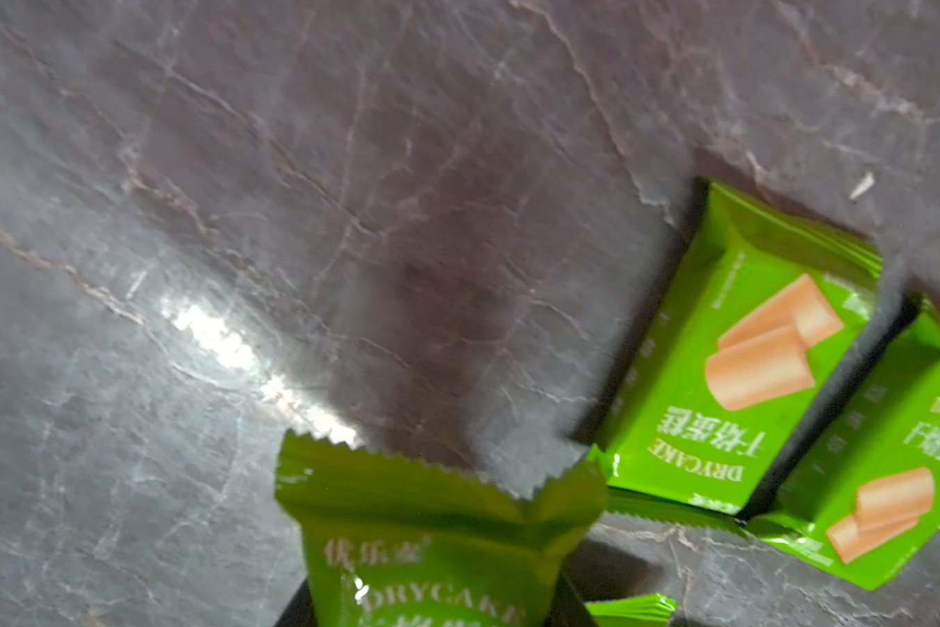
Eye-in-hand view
Set the gripper width for the green packet seen at <764, 315>: how wide is it?
4.4 centimetres
Find the depth of the green packet seen at <764, 315>.
10.6 centimetres
